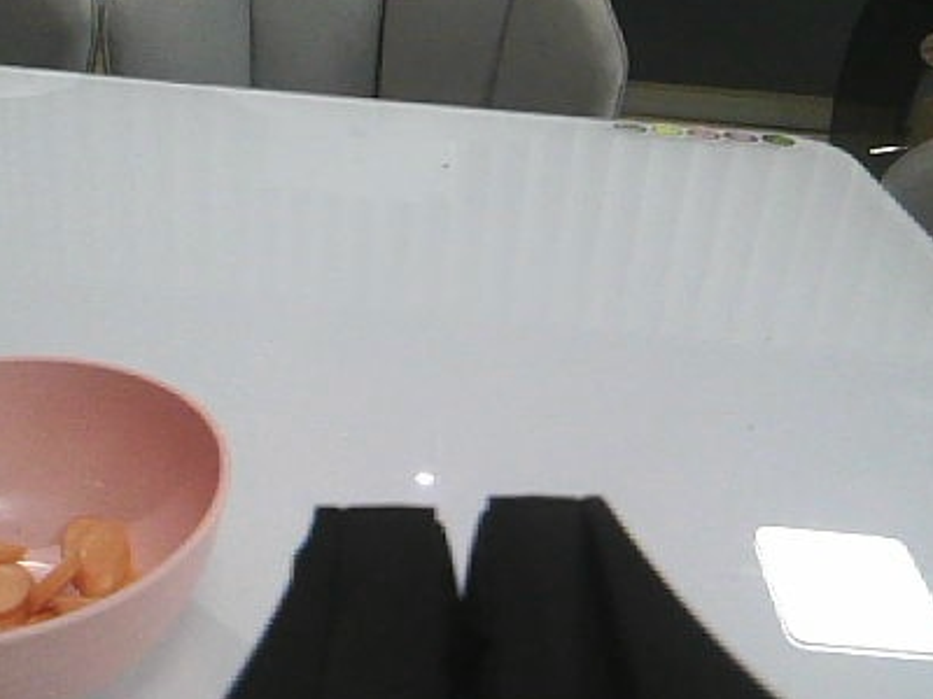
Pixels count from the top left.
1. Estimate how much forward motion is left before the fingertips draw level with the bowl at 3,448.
Roughly 22.9 cm
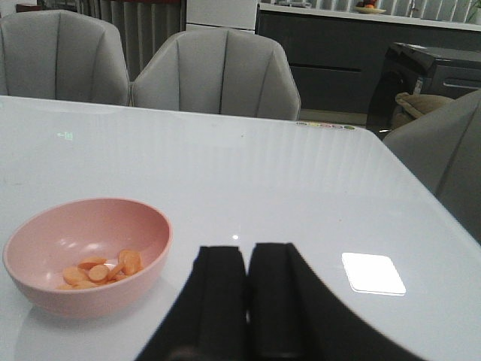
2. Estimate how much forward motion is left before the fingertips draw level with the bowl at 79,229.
Roughly 21.9 cm
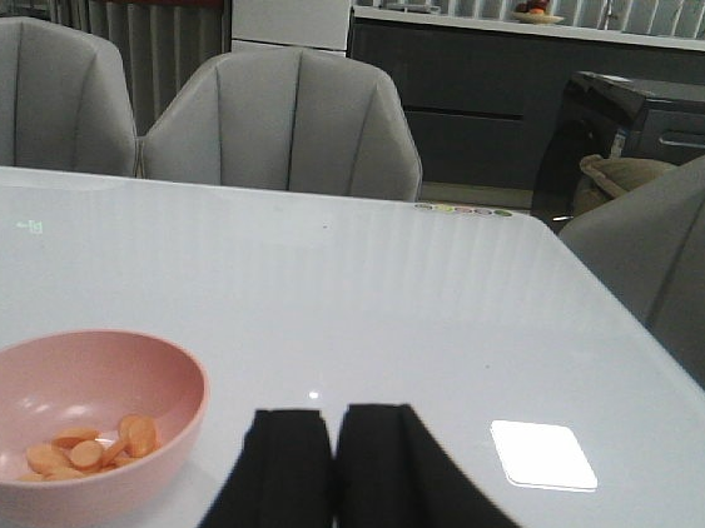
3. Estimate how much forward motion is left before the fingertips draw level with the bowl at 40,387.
Roughly 21.6 cm
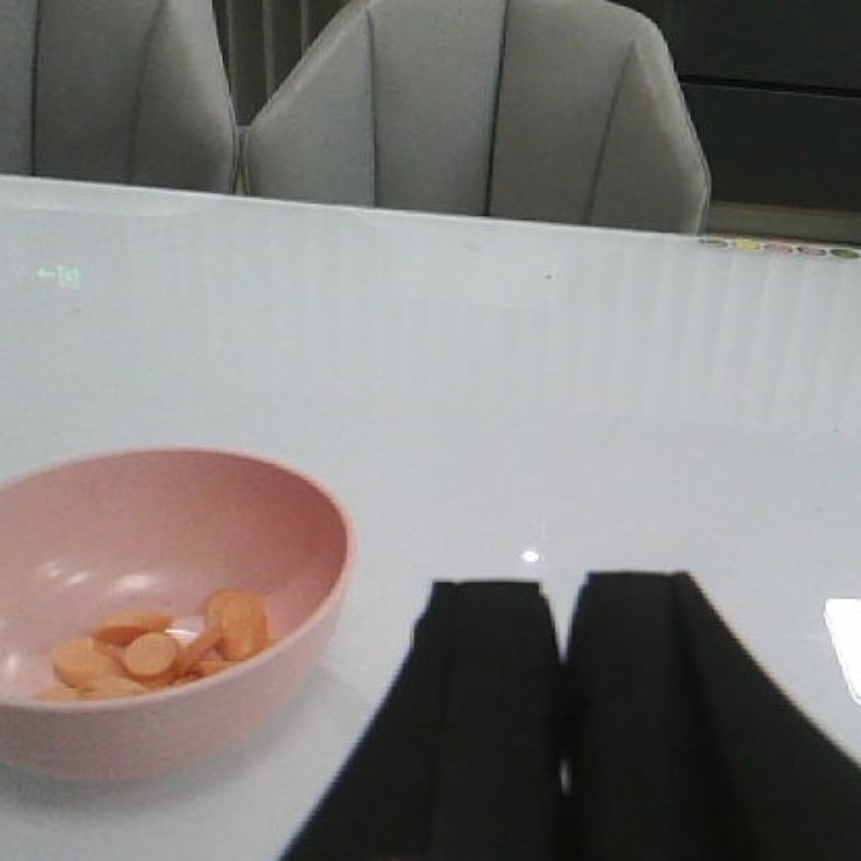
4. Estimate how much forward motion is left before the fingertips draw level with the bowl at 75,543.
Roughly 21.5 cm
